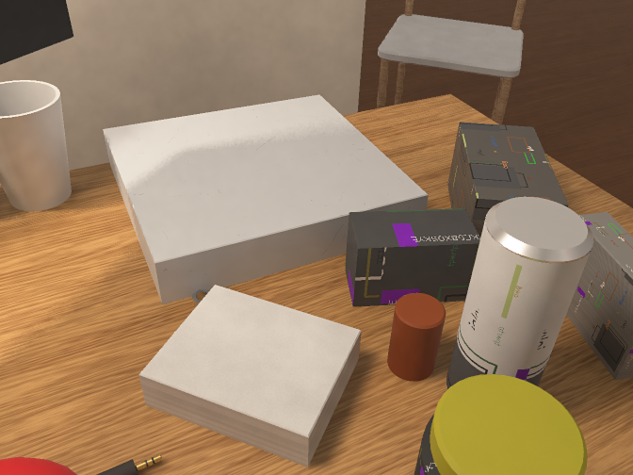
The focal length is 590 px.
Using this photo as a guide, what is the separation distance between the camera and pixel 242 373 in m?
0.344

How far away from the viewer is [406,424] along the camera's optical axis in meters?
0.353

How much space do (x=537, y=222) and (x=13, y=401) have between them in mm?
317

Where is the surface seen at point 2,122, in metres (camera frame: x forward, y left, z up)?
(0.455, 0.236, 0.087)

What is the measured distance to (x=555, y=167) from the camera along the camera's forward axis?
602 millimetres

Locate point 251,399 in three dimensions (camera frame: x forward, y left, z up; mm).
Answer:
(330, 36, -90)

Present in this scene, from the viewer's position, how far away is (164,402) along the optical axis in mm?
350

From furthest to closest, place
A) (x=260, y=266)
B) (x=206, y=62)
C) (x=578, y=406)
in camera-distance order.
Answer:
(x=206, y=62) → (x=260, y=266) → (x=578, y=406)

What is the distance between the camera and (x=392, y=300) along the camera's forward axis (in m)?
0.430

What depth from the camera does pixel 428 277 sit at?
0.420m

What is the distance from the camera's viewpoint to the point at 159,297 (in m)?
0.434

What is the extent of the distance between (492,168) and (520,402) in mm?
252

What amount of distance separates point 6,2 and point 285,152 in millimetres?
236

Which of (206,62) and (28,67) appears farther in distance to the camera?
(206,62)

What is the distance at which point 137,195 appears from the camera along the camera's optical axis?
46.8 cm

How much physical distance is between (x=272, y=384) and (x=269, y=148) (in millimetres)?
256

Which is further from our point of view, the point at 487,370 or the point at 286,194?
the point at 286,194
